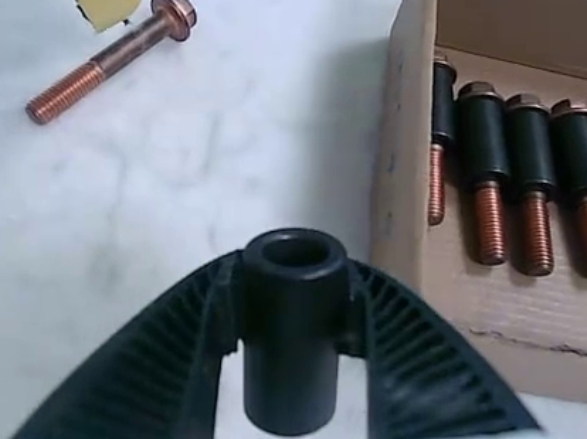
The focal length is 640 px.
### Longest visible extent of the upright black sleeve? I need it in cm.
Maybe 4.2cm.

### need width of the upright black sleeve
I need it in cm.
It measures about 2.0cm.

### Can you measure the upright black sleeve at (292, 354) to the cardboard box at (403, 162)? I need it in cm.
I get 9.7cm.

